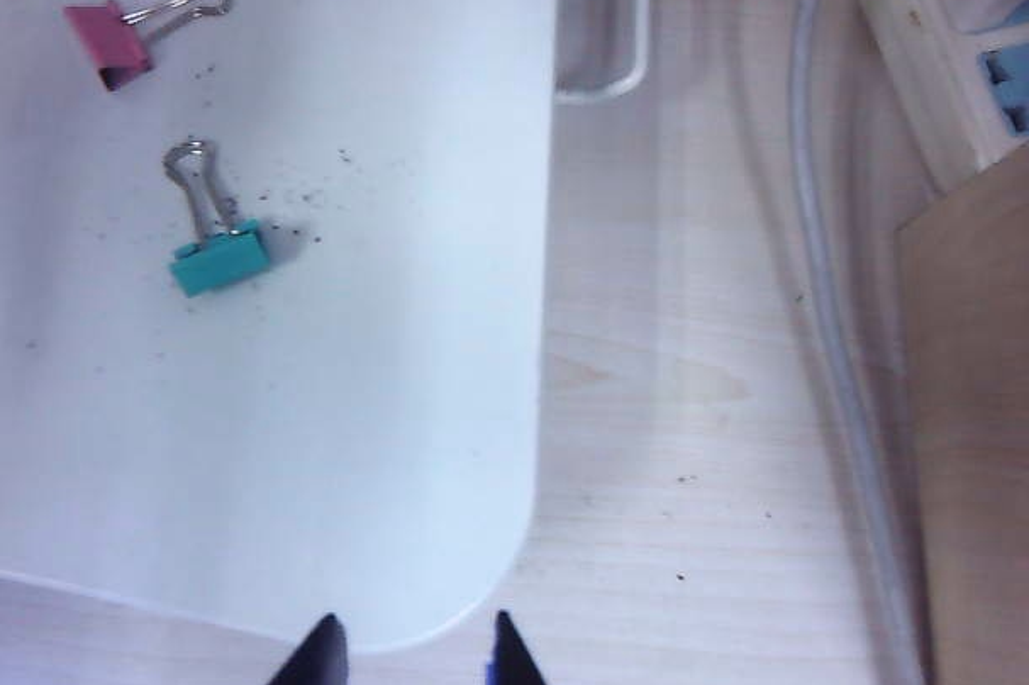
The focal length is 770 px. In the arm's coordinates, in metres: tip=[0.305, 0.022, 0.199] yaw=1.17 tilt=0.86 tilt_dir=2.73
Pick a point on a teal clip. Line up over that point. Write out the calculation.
Teal clip: pixel (219, 260)
Going straight down, the gripper lands at: (464, 596)
Offset right in the image ≈ -0.072 m
Offset up in the image ≈ 0.090 m
Image right, in the arm's axes = (cos(yaw), sin(yaw)) = (cos(1.17), sin(1.17)) = (0.390, 0.921)
Image up, in the arm's axes = (-sin(yaw), cos(yaw)) = (-0.921, 0.390)
Move = offset right × image right + offset up × image up = -0.072 × (0.390, 0.921) + 0.090 × (-0.921, 0.390) = (-0.111, -0.031) m
New position = tip + move = (0.305, 0.022) + (-0.111, -0.031) = (0.194, -0.009) m
Distance to move = √((-0.111)² + (-0.031)²) = 0.115 m
Lined up before the move (within 0.02 m)? 0.115 ≥ 0.02, so no
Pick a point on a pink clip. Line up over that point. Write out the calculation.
Pink clip: pixel (107, 46)
Going straight down, the gripper lands at: (464, 596)
Offset right in the image ≈ -0.114 m
Offset up in the image ≈ 0.159 m
Image right, in the arm's axes = (cos(yaw), sin(yaw)) = (cos(1.17), sin(1.17)) = (0.390, 0.921)
Image up, in the arm's axes = (-sin(yaw), cos(yaw)) = (-0.921, 0.390)
Move = offset right × image right + offset up × image up = -0.114 × (0.390, 0.921) + 0.159 × (-0.921, 0.390) = (-0.191, -0.043) m
New position = tip + move = (0.305, 0.022) + (-0.191, -0.043) = (0.114, -0.021) m
Distance to move = √((-0.191)² + (-0.043)²) = 0.196 m
Lined up before the move (within 0.02 m)? 0.196 ≥ 0.02, so no
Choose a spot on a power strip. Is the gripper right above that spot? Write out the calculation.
Power strip: pixel (962, 55)
Going straight down, the gripper lands at: (464, 596)
Offset right in the image ≈ 0.177 m
Offset up in the image ≈ 0.191 m
Image right, in the arm's axes = (cos(yaw), sin(yaw)) = (cos(1.17), sin(1.17)) = (0.390, 0.921)
Image up, in the arm's axes = (-sin(yaw), cos(yaw)) = (-0.921, 0.390)
Move = offset right × image right + offset up × image up = 0.177 × (0.390, 0.921) + 0.191 × (-0.921, 0.390) = (-0.107, 0.238) m
New position = tip + move = (0.305, 0.022) + (-0.107, 0.238) = (0.198, 0.260) m
Distance to move = √((-0.107)² + 0.238²) = 0.261 m
Lined up (within 0.02 m)? 0.261 ≥ 0.02, so no
